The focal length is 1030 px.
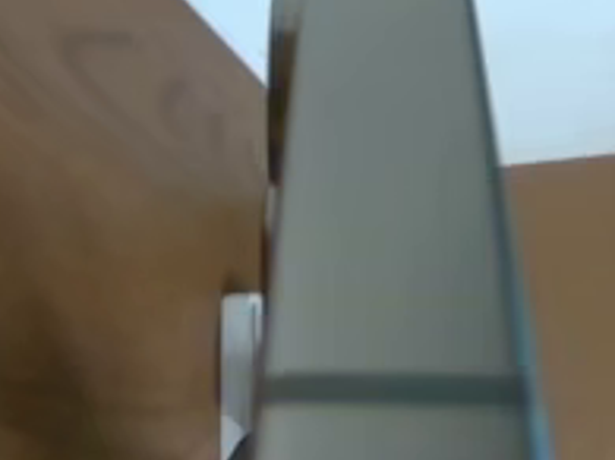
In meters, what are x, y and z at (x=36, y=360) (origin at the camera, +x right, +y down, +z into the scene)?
(-0.138, 0.066, 0.552)

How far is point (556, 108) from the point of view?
101.9 centimetres

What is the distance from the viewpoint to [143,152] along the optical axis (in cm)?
69.1

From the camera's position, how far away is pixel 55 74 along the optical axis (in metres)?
0.59

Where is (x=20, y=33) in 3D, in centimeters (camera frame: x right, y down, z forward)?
(-15.2, -10.6, 55.3)

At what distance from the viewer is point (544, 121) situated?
1.06 m

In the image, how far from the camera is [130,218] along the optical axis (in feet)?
2.19

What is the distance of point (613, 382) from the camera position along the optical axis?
1093 millimetres

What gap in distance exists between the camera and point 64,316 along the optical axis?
1.911 feet

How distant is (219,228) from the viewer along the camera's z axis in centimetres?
81.8

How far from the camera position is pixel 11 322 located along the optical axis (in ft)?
1.74
